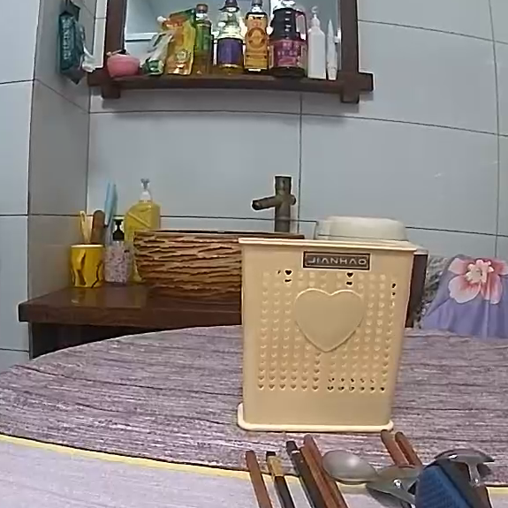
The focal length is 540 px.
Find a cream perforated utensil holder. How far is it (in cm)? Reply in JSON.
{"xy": [322, 307], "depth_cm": 41.4}
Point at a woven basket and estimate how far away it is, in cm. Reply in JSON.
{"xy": [189, 264], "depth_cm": 106.6}
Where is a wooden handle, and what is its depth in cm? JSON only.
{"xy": [253, 467], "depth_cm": 36.1}
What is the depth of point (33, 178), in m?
1.115
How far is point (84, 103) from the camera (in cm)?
140.6
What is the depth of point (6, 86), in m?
1.062
